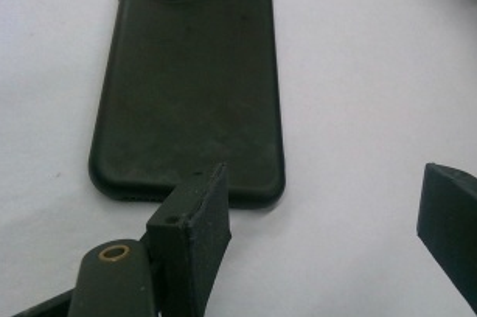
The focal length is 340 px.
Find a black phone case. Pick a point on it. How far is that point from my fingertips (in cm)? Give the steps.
Where the fingertips would meet: pixel (320, 189), depth ≈ 11.2 cm
Black phone case: pixel (188, 117), depth ≈ 14.4 cm
Ahead = object depth - fingertip depth = 14.4 - 11.2 = 3.2 cm
Right of the fingertips ≈ -5.3 cm
Down from the fingertips ≈ -3.0 cm
Distance = sqrt(ahead^2 + right^2 + down^2) = sqrt(3.2^2 + (-5.3)^2 + (-3.0)^2) = 6.9 cm
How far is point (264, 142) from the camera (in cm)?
15.4
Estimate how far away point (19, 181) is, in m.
0.12
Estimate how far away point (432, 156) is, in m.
0.21
